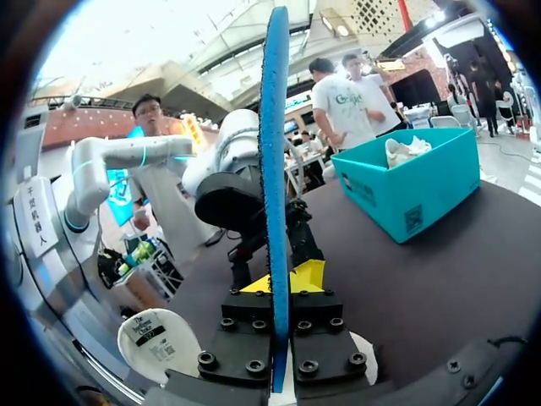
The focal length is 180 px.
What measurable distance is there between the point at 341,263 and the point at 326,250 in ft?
0.201

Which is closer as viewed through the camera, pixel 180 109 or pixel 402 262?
pixel 402 262

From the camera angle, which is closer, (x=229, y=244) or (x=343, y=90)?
(x=229, y=244)

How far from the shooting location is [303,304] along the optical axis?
73mm

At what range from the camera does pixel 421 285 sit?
0.174 meters

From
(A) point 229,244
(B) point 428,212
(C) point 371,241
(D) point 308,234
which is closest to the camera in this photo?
(D) point 308,234

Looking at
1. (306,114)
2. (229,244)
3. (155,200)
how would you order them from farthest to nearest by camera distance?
(306,114)
(155,200)
(229,244)

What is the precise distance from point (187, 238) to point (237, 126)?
2.498ft

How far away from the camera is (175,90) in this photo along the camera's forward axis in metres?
3.906

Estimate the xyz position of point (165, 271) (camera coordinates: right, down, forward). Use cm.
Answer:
(-139.1, 74.4, 167.6)

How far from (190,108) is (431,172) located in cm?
710.9

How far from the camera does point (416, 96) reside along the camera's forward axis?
3737 mm

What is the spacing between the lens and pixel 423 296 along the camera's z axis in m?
0.158

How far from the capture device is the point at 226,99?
19.672 ft

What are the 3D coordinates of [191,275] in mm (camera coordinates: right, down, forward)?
(-335, 246, 559)

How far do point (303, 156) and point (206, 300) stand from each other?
249.6 cm

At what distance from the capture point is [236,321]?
6.6cm

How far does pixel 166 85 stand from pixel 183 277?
17.681 feet

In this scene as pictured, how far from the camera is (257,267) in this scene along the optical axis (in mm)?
432

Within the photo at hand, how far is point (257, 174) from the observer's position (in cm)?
22.8

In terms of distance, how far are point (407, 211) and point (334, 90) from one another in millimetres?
1323

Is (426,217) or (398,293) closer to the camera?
(398,293)

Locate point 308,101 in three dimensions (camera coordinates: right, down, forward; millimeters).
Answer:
(1078, -4433, 6374)
